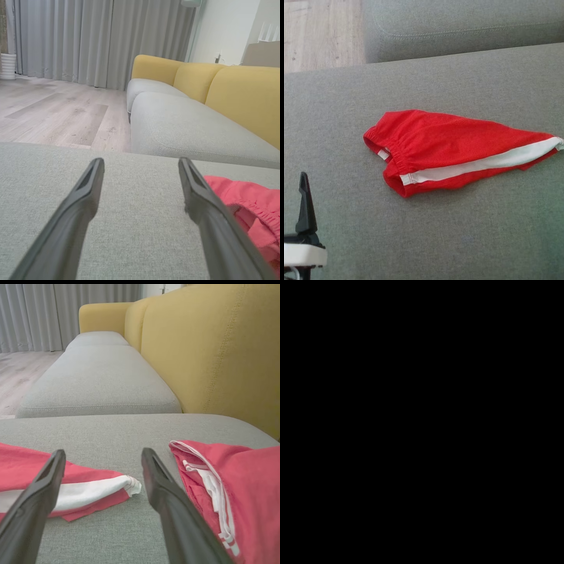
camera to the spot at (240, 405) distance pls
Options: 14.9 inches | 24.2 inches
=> 24.2 inches
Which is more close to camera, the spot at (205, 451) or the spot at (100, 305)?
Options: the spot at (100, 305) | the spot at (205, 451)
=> the spot at (205, 451)
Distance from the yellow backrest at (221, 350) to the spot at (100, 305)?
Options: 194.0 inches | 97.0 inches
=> 97.0 inches
